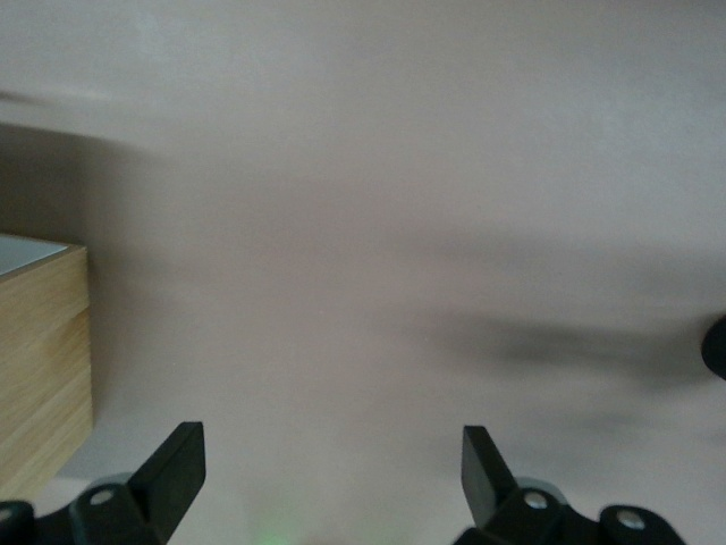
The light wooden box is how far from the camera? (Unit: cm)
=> roughly 46.0 centimetres
